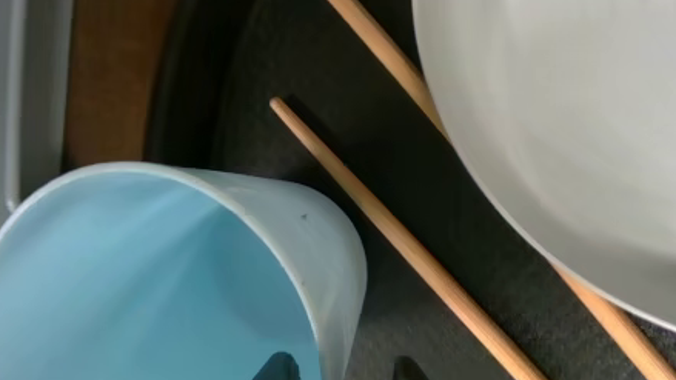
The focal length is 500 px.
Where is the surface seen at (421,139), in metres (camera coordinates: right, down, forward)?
(0.026, -0.016, 0.157)

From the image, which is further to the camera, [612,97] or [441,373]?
[441,373]

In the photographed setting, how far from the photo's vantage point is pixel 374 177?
0.537 feet

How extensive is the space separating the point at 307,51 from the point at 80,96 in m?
0.110

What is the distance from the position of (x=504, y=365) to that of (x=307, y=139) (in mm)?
94

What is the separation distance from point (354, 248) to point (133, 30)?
0.437ft

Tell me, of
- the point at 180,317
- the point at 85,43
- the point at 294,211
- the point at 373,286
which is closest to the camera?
the point at 294,211

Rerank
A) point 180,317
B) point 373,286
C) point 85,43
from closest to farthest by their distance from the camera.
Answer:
point 180,317
point 373,286
point 85,43

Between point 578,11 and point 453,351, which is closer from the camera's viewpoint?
point 578,11

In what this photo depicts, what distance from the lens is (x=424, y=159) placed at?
157mm

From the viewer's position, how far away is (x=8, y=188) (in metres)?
0.185

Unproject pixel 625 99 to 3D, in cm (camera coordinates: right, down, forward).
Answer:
(7.7, -2.4, 13.3)

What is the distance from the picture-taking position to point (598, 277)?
0.412 feet

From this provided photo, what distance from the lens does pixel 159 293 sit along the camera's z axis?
141 millimetres

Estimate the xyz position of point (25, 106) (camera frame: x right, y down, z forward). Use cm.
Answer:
(-12.0, -3.2, 19.1)

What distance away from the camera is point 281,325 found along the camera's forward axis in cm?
15.5

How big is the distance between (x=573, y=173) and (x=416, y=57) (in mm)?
58

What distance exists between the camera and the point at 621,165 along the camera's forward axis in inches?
5.27

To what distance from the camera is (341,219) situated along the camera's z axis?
0.516ft

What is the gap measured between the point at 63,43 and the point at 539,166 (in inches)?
7.49

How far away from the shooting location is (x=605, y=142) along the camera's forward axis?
13.5cm

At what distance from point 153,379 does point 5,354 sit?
0.113ft

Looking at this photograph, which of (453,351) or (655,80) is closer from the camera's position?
(655,80)
